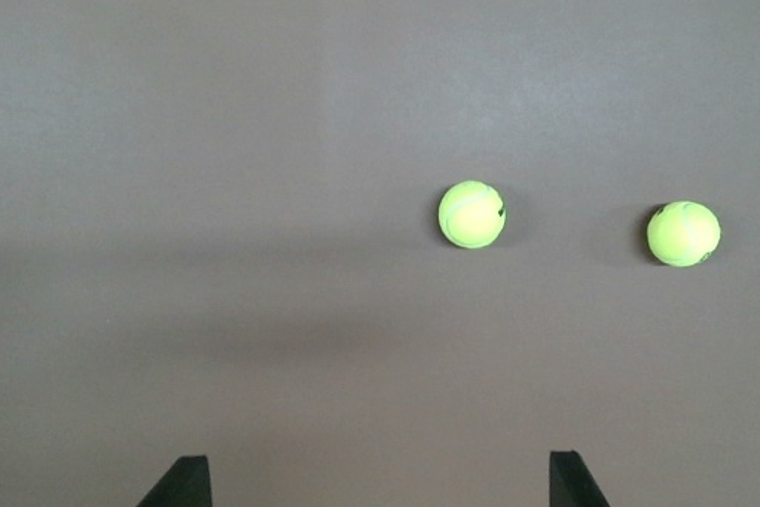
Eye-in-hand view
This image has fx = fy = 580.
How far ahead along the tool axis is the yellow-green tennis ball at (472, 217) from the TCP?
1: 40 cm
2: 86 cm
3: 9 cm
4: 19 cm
1
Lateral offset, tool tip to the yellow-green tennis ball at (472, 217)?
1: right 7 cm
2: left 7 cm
1
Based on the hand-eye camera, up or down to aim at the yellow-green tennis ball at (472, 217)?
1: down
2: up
2
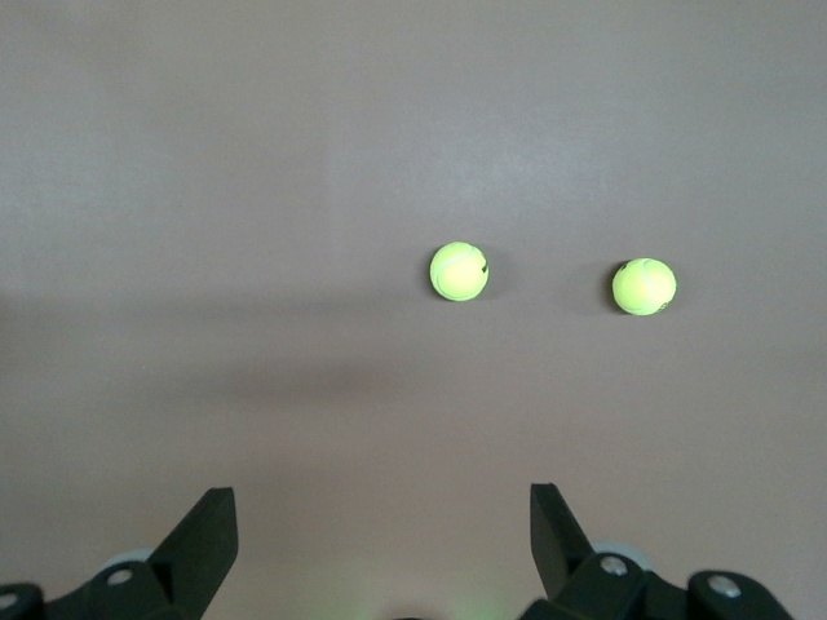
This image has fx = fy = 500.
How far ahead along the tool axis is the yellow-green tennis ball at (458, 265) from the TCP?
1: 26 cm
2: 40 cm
2
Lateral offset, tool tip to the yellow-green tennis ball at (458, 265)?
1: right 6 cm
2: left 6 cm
1
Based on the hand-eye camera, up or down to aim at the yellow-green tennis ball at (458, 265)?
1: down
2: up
2
